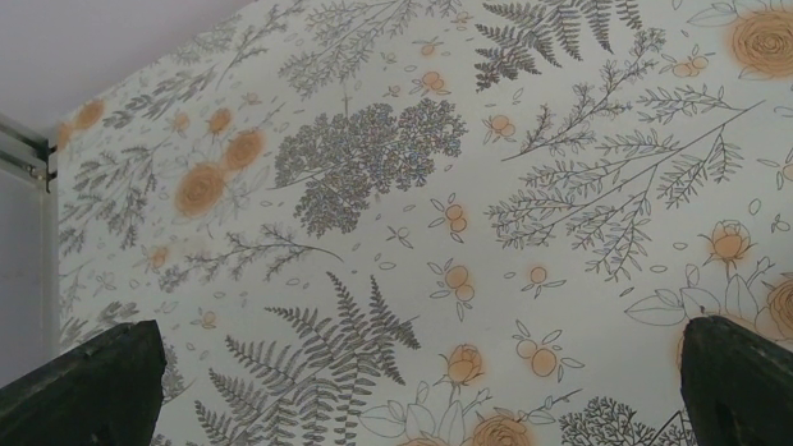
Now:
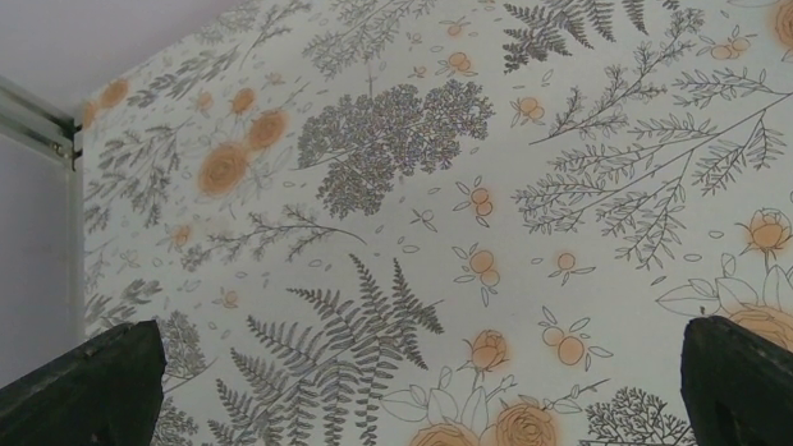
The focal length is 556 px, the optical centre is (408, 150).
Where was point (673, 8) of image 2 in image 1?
[636, 28]
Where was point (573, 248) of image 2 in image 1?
[545, 262]
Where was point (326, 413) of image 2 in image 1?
[305, 431]
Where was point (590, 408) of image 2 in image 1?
[563, 418]
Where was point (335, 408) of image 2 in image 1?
[314, 426]
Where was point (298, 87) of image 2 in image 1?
[275, 107]
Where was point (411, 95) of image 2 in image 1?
[386, 114]
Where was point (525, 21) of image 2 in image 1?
[495, 40]
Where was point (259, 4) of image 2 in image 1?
[235, 24]
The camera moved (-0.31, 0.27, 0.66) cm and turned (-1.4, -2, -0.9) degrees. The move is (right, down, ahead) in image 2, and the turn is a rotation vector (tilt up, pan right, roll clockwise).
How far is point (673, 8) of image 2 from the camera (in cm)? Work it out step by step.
Match in image 1: (636, 28)
Lens distortion: small
Corrected for the turn = (636, 28) rotated by (1.4, 2, 0.9) degrees = (662, 16)
Parallax in x = 662 − 673 = -11 px
Pixels from centre = 662 − 408 = 254 px
Depth = (focal length × move right − pixels from centre × move ahead) ÷ parallax = (556 × (-0.31) − 254 × 0.66) ÷ (-11) = (-172.36 − 167.64) ÷ (-11) = -340 ÷ (-11) = 30.9 cm
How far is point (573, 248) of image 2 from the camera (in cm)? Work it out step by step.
Match in image 1: (545, 262)
Lens distortion: small
Corrected for the turn = (545, 262) rotated by (1.4, 2, 0.9) degrees = (563, 251)
Parallax in x = 563 − 573 = -10 px
Pixels from centre = 563 − 408 = 155 px
Depth = (focal length × move right − pixels from centre × move ahead) ÷ parallax = (556 × (-0.31) − 155 × 0.66) ÷ (-10) = (-172.36 − 102.3) ÷ (-10) = -274.66 ÷ (-10) = 27.5 cm
